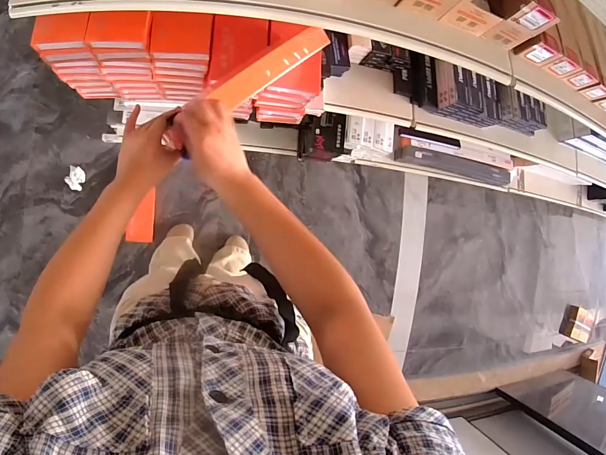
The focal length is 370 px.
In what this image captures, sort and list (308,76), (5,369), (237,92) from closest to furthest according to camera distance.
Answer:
1. (5,369)
2. (237,92)
3. (308,76)

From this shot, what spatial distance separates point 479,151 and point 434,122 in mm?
626

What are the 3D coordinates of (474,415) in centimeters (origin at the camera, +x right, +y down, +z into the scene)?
(103.6, 100.3, 174.5)

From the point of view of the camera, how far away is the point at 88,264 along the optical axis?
378 mm

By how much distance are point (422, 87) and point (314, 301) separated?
795 mm

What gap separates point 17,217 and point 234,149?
1247 mm

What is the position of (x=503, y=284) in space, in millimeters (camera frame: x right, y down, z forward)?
(1209, 320, 1956)

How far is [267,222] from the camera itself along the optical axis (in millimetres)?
450

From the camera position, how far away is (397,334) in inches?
67.20

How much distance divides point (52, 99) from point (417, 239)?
174.0 centimetres

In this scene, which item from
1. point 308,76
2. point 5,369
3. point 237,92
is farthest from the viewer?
point 308,76

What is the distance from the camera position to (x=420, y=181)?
1.696 m

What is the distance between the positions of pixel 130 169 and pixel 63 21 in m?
0.309

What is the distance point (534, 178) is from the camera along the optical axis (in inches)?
72.18

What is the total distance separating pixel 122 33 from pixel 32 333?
48.0 cm

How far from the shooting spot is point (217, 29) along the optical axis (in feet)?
1.975

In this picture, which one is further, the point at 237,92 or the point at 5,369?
the point at 237,92

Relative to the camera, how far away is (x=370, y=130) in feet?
4.113

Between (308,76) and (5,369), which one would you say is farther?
(308,76)

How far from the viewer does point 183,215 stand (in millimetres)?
1407

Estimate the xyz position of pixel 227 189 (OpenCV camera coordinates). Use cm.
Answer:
(-9.4, -4.8, 45.6)

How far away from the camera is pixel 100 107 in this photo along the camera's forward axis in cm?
126.7
